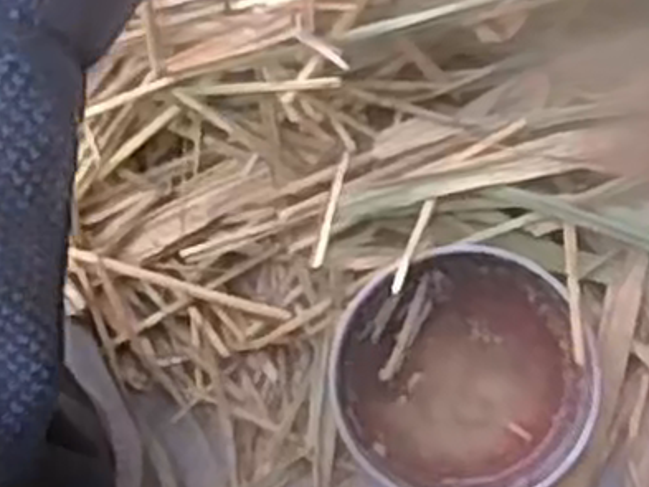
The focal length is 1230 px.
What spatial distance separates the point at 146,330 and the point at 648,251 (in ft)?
1.09

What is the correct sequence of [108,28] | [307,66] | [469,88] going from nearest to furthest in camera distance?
[108,28], [307,66], [469,88]

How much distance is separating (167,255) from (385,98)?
0.18 metres

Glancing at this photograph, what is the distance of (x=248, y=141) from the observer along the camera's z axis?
758 millimetres

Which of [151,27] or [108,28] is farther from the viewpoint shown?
[151,27]

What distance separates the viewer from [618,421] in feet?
2.66

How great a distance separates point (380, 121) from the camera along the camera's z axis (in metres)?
0.77

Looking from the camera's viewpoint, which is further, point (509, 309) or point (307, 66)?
point (509, 309)

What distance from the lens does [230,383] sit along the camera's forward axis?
2.736ft

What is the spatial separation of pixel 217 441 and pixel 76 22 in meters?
0.55

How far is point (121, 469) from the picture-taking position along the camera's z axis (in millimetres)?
750

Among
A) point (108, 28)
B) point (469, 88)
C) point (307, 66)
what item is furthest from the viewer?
point (469, 88)

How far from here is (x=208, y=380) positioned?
32.56 inches

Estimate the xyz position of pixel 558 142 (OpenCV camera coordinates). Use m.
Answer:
(0.141, -0.061, 0.765)

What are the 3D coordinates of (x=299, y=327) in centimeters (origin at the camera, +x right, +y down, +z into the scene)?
(-1.7, 5.6, 81.9)

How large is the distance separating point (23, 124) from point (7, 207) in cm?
2.2

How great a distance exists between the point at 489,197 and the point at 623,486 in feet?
0.70

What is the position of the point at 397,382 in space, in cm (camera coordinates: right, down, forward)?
(4.7, 9.1, 81.1)

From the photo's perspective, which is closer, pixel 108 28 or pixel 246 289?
pixel 108 28

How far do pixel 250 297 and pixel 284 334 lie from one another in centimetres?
3.5

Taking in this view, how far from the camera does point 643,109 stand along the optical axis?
2.494 ft

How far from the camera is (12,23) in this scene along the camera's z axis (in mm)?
302

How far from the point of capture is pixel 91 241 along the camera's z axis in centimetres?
81.2
